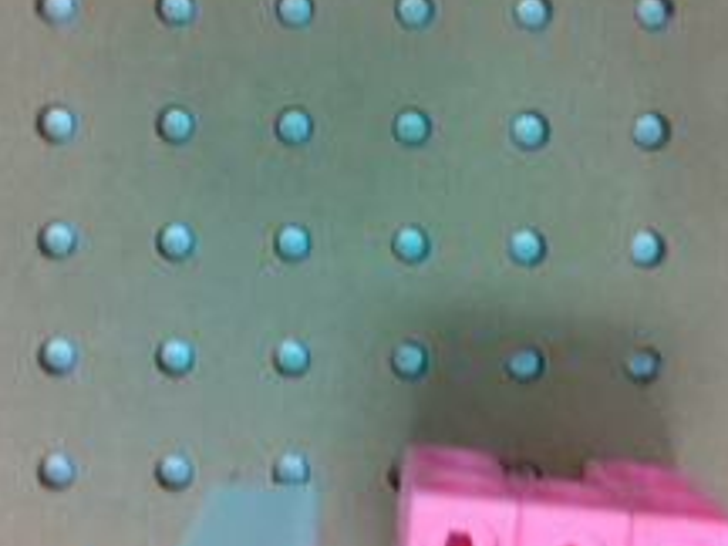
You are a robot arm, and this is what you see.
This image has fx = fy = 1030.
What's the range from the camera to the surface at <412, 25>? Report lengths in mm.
I'd estimate 217 millimetres.

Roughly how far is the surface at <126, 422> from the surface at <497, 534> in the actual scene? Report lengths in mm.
I'd say 85 millimetres.

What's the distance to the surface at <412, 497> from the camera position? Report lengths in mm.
186 millimetres.

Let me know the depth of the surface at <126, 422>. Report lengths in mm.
Around 223 millimetres.

